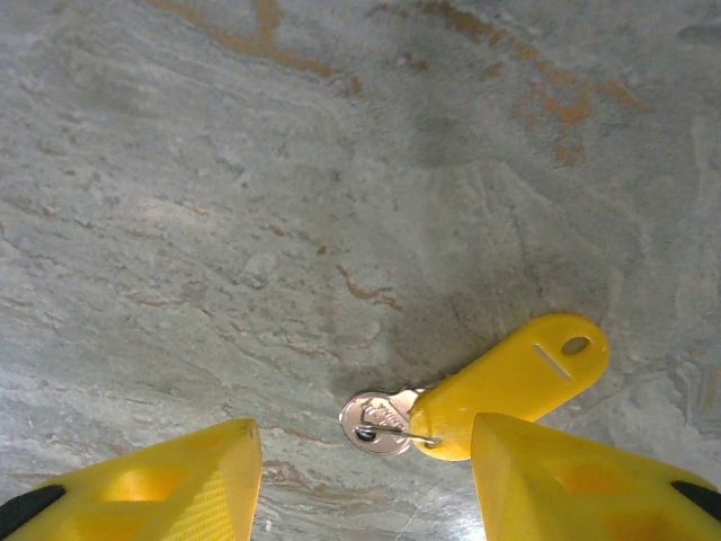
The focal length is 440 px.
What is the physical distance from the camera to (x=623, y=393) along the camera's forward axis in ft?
0.325

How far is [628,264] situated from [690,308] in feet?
0.058

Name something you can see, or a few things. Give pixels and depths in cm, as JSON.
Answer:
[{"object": "marble-patterned table", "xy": [227, 169], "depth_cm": 8.1}, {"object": "key", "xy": [377, 423], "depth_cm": 10.7}]

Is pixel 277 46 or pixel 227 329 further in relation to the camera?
pixel 227 329

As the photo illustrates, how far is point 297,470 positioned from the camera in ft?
0.396

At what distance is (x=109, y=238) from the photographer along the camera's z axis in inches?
3.52

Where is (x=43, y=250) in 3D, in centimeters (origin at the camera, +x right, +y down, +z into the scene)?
(-6.7, -0.4, 9.2)

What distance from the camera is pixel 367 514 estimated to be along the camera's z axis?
0.420 feet

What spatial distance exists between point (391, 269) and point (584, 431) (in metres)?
0.064

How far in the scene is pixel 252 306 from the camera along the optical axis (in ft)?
0.311

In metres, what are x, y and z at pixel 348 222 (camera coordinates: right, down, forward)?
(-0.003, -0.009, 0.084)

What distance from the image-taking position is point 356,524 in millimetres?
131

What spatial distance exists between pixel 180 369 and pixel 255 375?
0.060 ft

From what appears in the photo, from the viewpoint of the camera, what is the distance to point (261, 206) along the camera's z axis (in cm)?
8.4

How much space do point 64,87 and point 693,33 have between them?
10.2 centimetres

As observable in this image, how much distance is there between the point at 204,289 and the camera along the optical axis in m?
0.094

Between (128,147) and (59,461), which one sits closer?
(128,147)
